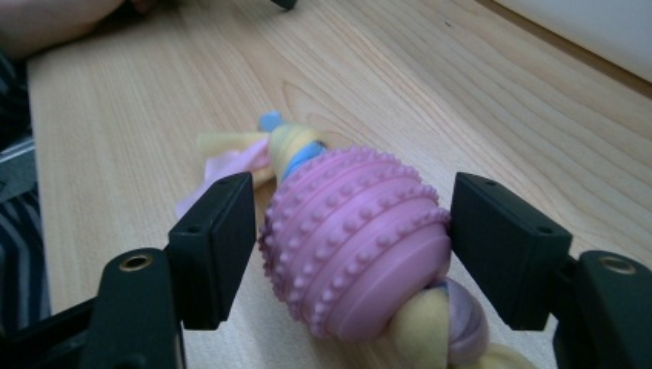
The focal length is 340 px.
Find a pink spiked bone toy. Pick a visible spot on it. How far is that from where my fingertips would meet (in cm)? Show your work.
Where the fingertips would meet: pixel (351, 203), depth ≈ 11.2 cm
Pink spiked bone toy: pixel (354, 242), depth ≈ 7.2 cm
Forward = object depth − fingertip depth = 7.2 − 11.2 = -4.0 cm
Right of the fingertips ≈ -0.3 cm
Down from the fingertips ≈ 0.6 cm
Distance = √(forward² + right² + down²) = √((-4.0)² + (-0.3)² + 0.6²) = 4.1 cm
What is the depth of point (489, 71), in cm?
18.0
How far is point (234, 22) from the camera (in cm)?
23.3
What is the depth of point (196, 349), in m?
0.122
